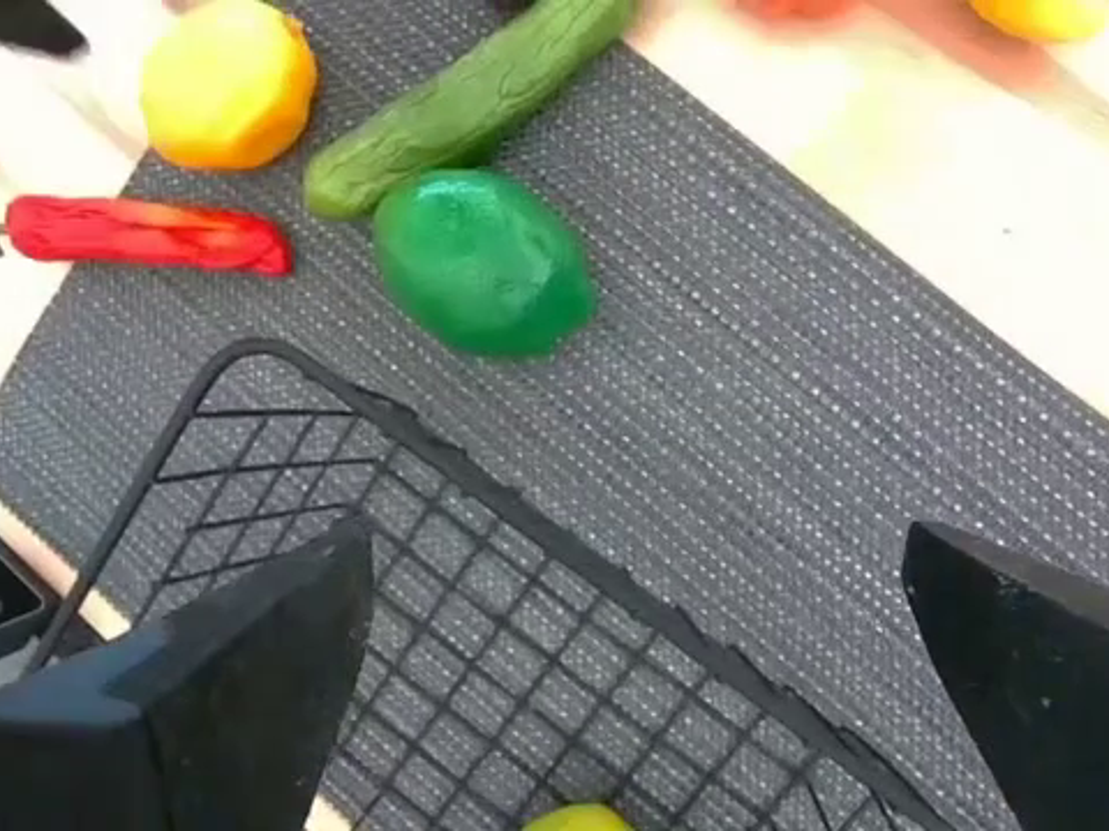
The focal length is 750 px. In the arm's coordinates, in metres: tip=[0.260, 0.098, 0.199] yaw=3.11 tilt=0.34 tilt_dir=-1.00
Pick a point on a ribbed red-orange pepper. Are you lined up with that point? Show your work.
Ribbed red-orange pepper: at (61, 229)
Spot straight below the gripper: (706, 427)
Error right in the image ≈ -0.278 m
Error up in the image ≈ 0.085 m
Image right, in the arm's axes = (cos(yaw), sin(yaw)) = (cos(3.11), sin(3.11)) = (-1.000, 0.032)
Image up, in the arm's axes = (-sin(yaw), cos(yaw)) = (-0.032, -1.000)
Move = error right * image right + error up * image up = -0.278 * (-1.000, 0.032) + 0.085 * (-0.032, -1.000) = (0.275, -0.094) m
New position = tip + move = (0.260, 0.098) + (0.275, -0.094) = (0.535, 0.004) m
Distance to move = sqrt(0.275^2 + (-0.094)^2) = 0.291 m
Lined up (within 0.02 m)? 0.291 >= 0.02, so no
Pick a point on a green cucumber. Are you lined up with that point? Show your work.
Green cucumber: at (435, 130)
Spot straight below the gripper: (706, 427)
Error right in the image ≈ -0.104 m
Error up in the image ≈ 0.117 m
Image right, in the arm's axes = (cos(yaw), sin(yaw)) = (cos(3.11), sin(3.11)) = (-1.000, 0.032)
Image up, in the arm's axes = (-sin(yaw), cos(yaw)) = (-0.032, -1.000)
Move = error right * image right + error up * image up = -0.104 * (-1.000, 0.032) + 0.117 * (-0.032, -1.000) = (0.100, -0.120) m
New position = tip + move = (0.260, 0.098) + (0.100, -0.120) = (0.360, -0.022) m
Distance to move = sqrt(0.100^2 + (-0.120)^2) = 0.156 m
Lined up (within 0.02 m)? 0.156 >= 0.02, so no
